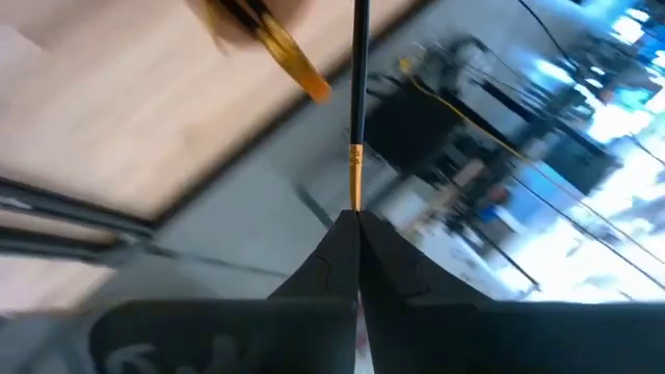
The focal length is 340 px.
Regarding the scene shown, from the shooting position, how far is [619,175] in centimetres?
273.0

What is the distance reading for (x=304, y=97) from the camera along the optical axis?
492mm

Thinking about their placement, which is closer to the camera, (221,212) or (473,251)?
(221,212)

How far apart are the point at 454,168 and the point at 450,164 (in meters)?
0.050

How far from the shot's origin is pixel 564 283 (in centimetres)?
270.9

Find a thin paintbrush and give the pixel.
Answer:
(358, 95)

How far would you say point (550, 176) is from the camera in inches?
108.67

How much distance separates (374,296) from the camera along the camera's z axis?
80 millimetres

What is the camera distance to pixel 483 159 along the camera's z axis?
283.6 centimetres

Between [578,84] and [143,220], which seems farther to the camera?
[578,84]

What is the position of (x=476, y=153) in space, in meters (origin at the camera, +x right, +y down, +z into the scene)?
(1.239, -0.298, 2.827)

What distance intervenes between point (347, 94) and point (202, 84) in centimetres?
199.5

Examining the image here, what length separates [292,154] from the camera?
2.405m

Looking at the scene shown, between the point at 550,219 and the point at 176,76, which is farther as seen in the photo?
the point at 550,219

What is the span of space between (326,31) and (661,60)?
4.057 meters

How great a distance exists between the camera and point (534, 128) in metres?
2.793

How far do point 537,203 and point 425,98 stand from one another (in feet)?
4.283

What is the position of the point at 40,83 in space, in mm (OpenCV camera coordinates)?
(-228, -83, 262)
